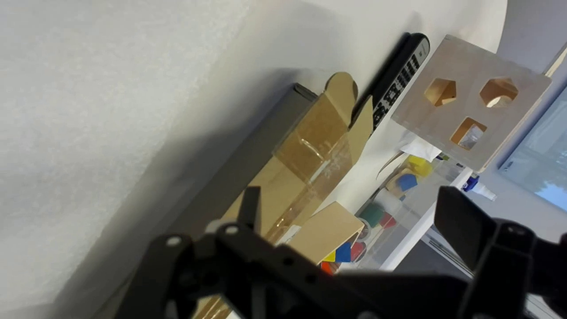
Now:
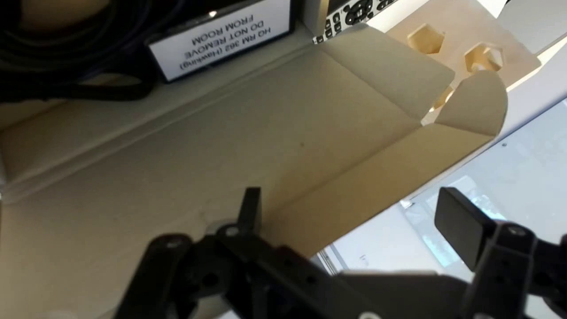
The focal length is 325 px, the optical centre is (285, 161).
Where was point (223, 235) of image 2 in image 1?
on the gripper
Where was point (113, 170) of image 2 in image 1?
hidden
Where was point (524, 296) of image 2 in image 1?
on the gripper
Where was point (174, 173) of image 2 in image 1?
hidden
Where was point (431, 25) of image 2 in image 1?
[440, 78]
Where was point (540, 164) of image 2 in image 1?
out of view
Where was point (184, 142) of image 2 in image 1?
hidden
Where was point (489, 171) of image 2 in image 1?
out of view
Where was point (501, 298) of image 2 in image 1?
on the gripper
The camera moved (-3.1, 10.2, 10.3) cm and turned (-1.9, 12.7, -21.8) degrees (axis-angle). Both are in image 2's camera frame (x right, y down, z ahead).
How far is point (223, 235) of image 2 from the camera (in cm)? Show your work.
In image 1: it moves with the camera, so can't triangulate
Depth by eye: about 11.2 cm
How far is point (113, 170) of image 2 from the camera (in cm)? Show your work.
In image 1: hidden, so can't triangulate
Depth by eye: about 22.6 cm
